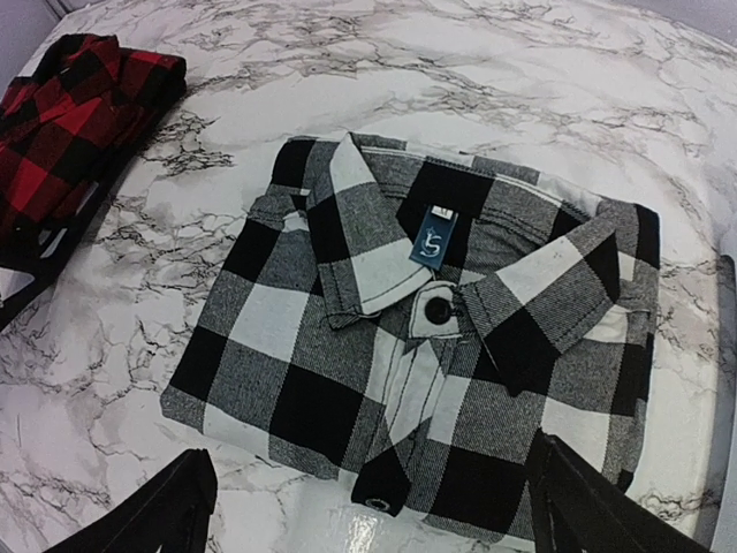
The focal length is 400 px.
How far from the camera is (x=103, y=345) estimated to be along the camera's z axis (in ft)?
0.81

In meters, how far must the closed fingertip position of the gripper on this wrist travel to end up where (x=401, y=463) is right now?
0.08

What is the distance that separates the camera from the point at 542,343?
0.17m

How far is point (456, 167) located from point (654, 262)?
0.434 feet

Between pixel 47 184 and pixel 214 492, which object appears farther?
pixel 47 184

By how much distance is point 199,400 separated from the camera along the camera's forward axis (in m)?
0.18

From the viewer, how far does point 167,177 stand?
0.947 ft

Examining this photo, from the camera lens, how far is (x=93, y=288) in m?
0.26

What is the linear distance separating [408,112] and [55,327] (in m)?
0.33

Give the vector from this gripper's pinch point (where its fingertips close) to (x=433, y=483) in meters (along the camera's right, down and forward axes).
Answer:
(0.032, 0.042, 0.065)

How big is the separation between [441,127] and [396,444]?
0.21 meters

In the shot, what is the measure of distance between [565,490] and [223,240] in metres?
0.24

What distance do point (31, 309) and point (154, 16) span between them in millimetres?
390

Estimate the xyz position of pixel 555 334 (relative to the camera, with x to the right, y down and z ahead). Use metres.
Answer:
(0.093, 0.029, 0.170)

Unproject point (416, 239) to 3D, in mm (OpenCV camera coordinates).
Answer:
(28, -17, 189)

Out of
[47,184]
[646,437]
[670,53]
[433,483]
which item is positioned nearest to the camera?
[433,483]

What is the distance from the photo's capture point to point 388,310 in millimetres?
192

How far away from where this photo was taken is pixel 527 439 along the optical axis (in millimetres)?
160

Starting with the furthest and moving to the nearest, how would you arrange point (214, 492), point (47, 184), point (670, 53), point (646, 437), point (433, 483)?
point (670, 53), point (47, 184), point (646, 437), point (433, 483), point (214, 492)

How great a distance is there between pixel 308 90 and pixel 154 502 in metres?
0.31

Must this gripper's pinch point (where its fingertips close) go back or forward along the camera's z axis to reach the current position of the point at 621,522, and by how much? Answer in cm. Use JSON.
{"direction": "back", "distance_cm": 4.1}

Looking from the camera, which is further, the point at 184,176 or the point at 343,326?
the point at 184,176

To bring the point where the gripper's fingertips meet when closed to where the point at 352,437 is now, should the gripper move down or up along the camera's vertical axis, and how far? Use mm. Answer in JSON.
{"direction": "down", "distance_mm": 21}

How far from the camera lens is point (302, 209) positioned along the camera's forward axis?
23.2 cm

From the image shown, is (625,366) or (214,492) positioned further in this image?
(625,366)

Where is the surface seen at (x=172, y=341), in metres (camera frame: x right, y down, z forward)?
(-0.124, 0.045, 0.241)

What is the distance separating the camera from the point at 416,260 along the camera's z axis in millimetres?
185
